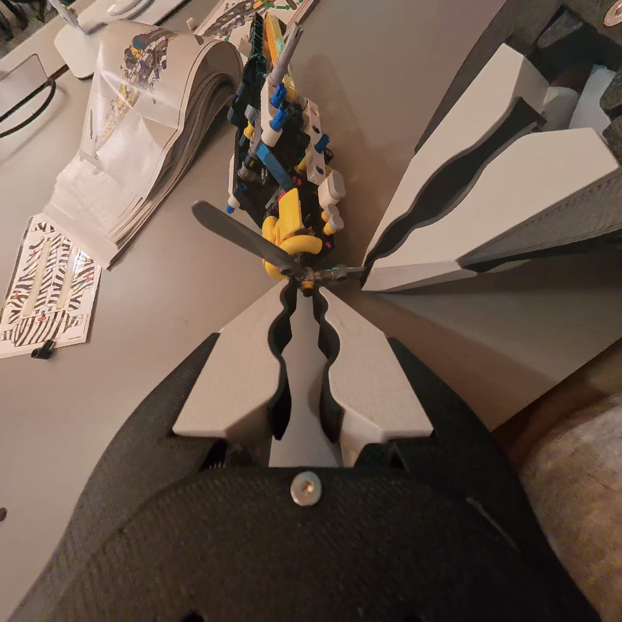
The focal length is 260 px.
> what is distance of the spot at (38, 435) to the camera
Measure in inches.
Approximately 7.1 in.
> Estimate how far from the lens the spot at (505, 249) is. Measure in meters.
About 0.078 m from the camera.
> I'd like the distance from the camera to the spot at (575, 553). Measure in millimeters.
That's 81 mm.
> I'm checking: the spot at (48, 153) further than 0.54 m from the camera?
nope
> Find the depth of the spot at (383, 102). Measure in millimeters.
Approximately 196 mm.
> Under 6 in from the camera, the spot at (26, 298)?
nope
